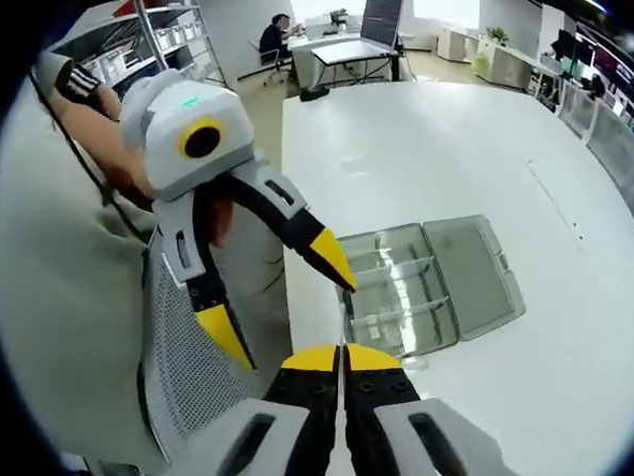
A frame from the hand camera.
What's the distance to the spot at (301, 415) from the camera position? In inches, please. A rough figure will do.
2

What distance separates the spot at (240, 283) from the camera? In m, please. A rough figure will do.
0.31

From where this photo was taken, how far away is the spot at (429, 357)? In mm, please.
226

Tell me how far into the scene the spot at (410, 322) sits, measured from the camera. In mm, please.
256

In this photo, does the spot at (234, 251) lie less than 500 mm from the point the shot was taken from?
Yes.

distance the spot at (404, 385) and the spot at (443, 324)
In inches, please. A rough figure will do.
9

